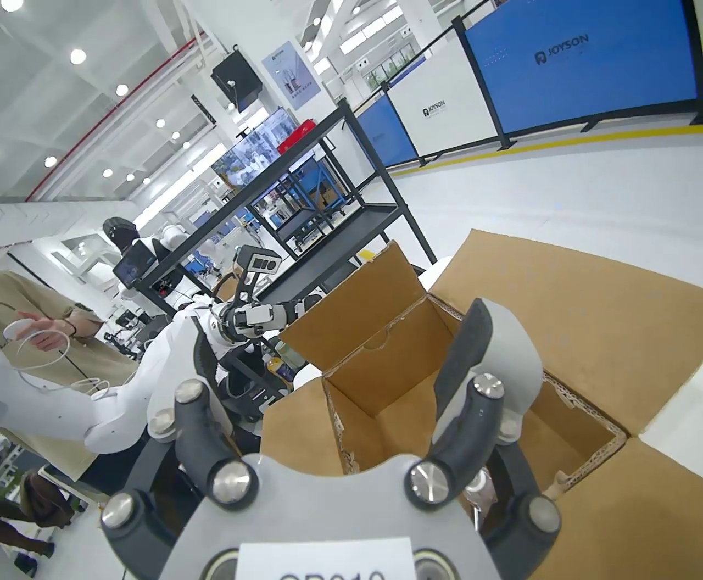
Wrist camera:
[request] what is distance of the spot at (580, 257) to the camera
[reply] 258 mm.
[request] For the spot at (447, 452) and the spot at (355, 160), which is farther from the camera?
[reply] The spot at (355, 160).
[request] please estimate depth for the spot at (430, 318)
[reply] 456 mm.
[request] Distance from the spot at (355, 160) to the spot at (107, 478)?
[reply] 4131 mm.
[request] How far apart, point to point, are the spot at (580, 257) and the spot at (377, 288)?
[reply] 254 mm.
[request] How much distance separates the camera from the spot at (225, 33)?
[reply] 2989 mm.
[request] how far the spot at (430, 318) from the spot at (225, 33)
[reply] 4399 mm.
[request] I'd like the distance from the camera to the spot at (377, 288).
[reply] 423 mm.
